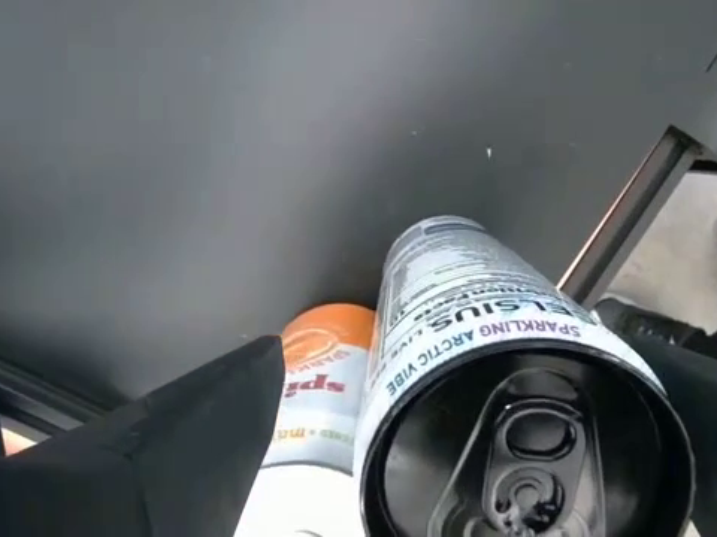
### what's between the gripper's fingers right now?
a pale celsius can with a black top is between the fingers, with an orange and white can beside it.

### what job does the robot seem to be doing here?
picking up or moving drink cans

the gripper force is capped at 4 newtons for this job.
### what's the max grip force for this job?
4 newtons

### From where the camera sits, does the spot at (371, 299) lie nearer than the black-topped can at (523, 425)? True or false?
False.

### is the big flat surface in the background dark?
yes, it's a dark grey or black surface.

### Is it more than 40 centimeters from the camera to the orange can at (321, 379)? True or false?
False.

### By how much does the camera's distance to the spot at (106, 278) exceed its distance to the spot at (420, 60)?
Roughly 3.0 centimeters.

